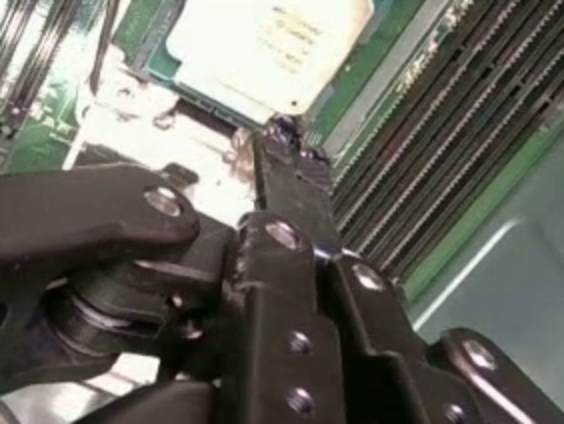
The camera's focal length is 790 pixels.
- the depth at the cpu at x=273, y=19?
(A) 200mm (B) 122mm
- A
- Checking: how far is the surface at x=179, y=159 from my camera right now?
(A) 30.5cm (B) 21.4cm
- B
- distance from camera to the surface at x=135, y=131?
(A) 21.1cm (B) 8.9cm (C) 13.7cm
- A
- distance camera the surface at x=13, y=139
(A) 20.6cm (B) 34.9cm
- A
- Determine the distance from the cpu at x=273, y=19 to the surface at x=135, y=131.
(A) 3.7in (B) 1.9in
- B
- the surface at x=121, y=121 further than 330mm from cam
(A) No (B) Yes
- A
